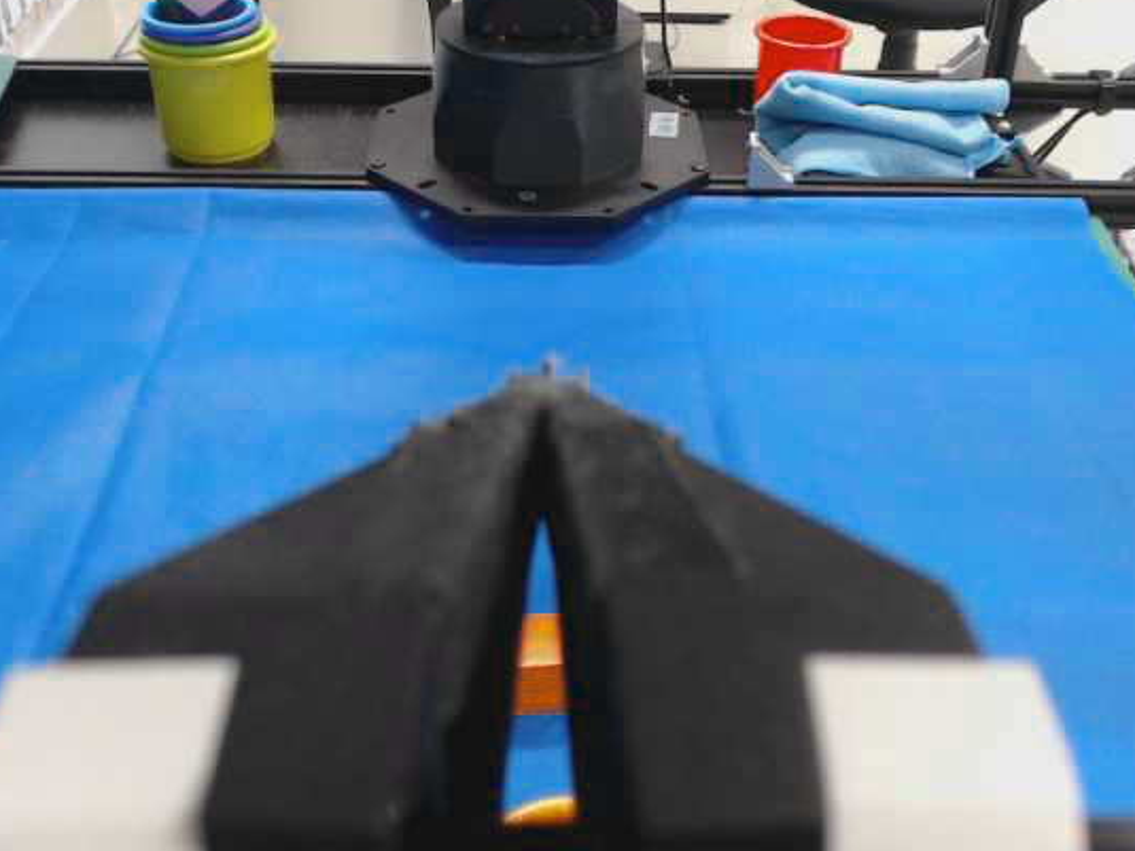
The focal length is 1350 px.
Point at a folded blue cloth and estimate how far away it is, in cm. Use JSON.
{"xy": [885, 119], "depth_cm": 89.1}
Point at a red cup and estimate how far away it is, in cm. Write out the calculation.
Location: (805, 45)
Edge pixels: (758, 58), (843, 58)
Size in pixels = 843 − 758 = 85 px
Real size ≈ 6.0 cm
Depth = focal length × real size ÷ size in pixels = 1350 × 6.0 ÷ 85 = 95.3 cm
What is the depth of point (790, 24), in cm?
100.2
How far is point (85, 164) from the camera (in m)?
0.893
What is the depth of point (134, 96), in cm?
99.4
